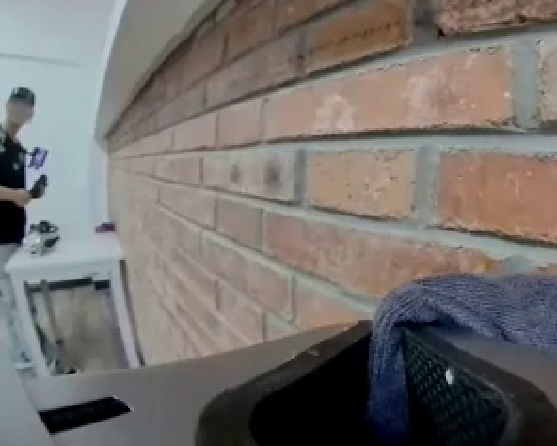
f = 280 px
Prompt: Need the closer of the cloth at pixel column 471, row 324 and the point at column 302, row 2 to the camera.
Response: the cloth at pixel column 471, row 324

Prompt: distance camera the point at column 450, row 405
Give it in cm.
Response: approx. 6.9 cm

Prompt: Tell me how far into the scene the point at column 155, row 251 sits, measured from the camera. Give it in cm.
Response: approx. 79.6 cm

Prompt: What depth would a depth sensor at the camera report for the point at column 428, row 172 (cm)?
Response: approx. 14.7 cm

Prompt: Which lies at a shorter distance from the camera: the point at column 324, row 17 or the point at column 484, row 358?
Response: the point at column 484, row 358

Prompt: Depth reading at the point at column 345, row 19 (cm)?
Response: approx. 18.7 cm

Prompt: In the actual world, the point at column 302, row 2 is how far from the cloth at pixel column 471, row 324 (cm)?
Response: approx. 29.2 cm

